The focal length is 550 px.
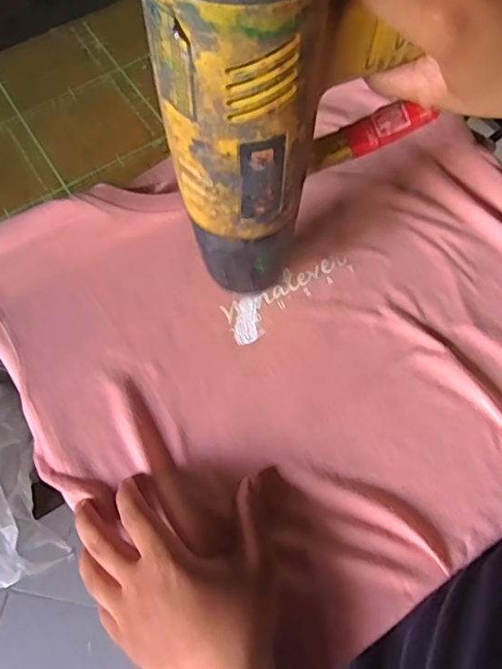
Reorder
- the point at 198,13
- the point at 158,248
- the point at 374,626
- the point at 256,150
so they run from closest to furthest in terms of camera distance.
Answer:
the point at 198,13 < the point at 256,150 < the point at 374,626 < the point at 158,248

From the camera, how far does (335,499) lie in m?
0.326

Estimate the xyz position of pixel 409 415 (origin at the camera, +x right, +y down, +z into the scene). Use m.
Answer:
(0.102, 0.052, 0.343)

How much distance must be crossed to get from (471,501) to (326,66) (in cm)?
25.0

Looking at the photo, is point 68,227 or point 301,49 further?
point 68,227

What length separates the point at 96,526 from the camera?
1.030 feet

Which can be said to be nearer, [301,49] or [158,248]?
[301,49]

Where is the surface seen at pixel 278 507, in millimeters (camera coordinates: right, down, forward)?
(17, 105, 327)

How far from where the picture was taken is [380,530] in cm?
31.6

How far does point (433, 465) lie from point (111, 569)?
19.5 centimetres

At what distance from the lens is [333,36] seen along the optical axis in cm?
22.4

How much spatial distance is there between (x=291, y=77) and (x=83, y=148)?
0.319 metres

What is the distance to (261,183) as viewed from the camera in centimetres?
26.2

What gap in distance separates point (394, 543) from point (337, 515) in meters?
0.037

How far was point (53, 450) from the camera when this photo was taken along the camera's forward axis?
1.190ft

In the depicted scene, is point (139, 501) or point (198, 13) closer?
point (198, 13)

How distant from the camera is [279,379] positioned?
0.369 meters

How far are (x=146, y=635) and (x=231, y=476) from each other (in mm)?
98

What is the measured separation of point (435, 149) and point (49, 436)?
0.359m

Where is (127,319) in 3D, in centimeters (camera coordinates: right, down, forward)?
(-8.8, -1.0, 40.2)

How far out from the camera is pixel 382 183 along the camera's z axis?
1.418 feet

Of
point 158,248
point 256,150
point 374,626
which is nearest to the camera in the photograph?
point 256,150

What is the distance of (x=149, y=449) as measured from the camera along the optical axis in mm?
351
